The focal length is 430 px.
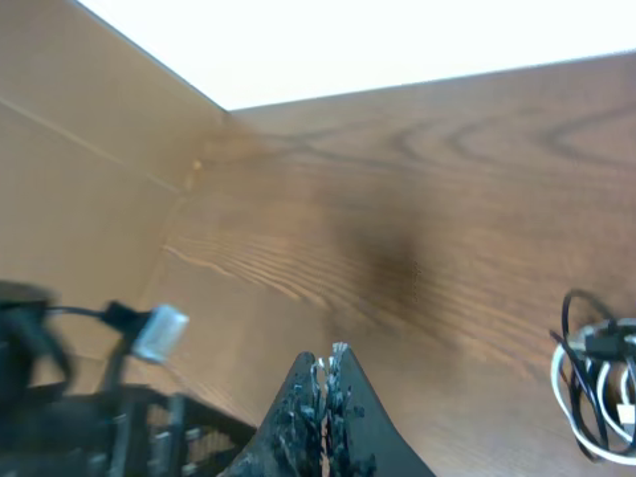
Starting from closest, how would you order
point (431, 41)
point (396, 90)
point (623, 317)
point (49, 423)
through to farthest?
point (49, 423) < point (623, 317) < point (431, 41) < point (396, 90)

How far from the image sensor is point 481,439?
39.2 cm

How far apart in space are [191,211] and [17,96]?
1.180ft

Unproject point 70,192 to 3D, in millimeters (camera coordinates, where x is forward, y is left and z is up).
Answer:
(795, 463, 86)

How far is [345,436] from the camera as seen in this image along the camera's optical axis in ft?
0.207

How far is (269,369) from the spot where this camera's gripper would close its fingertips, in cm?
52.0

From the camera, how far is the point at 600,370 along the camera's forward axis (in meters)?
0.355

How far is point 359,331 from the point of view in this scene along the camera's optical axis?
52.1cm

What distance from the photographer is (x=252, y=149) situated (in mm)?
845

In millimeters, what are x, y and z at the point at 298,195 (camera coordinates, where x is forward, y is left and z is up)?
(695, 31, 70)

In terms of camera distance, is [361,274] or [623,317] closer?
[623,317]

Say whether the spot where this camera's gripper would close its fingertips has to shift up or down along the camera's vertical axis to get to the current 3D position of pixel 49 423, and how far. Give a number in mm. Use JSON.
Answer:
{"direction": "down", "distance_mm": 83}

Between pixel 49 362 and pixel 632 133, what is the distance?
527 mm

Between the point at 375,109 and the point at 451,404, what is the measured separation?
433 millimetres

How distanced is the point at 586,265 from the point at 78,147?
2.712 feet

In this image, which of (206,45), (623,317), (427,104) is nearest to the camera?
(623,317)

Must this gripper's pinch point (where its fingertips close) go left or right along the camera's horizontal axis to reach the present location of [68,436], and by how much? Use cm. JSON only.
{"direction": "left", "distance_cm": 15.8}

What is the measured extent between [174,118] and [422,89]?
0.548 metres

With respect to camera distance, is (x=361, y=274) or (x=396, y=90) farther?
(x=396, y=90)

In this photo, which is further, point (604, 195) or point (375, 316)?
point (375, 316)

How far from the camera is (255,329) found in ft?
2.100

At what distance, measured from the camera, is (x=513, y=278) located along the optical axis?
0.429 metres

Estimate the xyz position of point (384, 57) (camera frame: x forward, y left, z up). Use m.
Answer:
(0.605, -0.094, 0.256)

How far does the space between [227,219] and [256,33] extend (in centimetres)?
32.3

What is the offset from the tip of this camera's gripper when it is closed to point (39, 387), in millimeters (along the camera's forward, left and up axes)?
(179, 179, -62)

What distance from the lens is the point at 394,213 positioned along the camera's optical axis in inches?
21.97

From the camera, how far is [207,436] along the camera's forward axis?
0.953ft
